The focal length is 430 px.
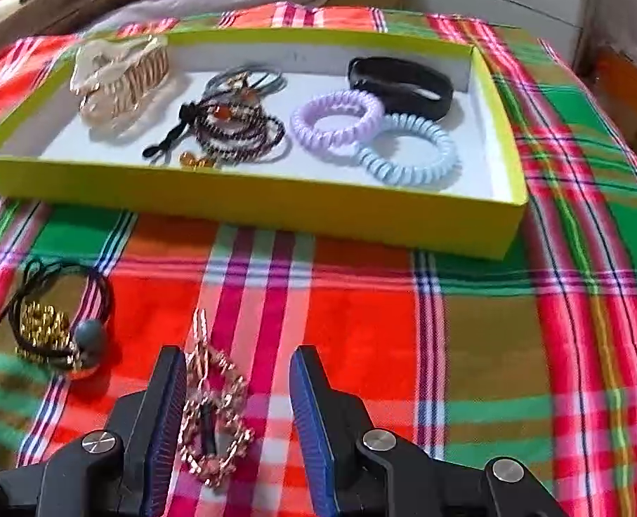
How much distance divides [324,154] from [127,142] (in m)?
0.114

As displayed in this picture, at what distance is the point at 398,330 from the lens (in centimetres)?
15.7

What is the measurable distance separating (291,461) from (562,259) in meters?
0.145

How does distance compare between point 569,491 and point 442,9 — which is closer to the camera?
point 569,491

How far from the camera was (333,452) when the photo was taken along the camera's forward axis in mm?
77

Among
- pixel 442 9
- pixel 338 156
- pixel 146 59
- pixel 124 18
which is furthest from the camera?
pixel 442 9

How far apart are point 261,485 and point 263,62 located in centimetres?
25.5

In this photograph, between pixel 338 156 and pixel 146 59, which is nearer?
pixel 338 156

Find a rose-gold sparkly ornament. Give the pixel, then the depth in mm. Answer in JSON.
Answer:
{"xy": [213, 412], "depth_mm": 137}

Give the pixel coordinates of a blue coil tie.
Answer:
[410,149]

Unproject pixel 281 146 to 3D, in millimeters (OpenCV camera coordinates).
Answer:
(-18, -58, 220)

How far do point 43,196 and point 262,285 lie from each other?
132 mm

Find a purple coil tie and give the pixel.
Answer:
[336, 118]

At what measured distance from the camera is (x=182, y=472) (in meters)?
0.124

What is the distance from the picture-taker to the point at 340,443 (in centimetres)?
8.1

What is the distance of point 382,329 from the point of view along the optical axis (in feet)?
0.516

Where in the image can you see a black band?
[403, 83]

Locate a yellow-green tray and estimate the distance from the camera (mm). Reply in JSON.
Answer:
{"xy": [238, 195], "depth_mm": 170}

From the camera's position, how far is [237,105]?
0.232 metres

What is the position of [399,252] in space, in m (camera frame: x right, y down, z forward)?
(0.034, -0.002, 0.180)

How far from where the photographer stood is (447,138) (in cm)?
21.5

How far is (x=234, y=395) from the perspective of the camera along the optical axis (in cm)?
14.1
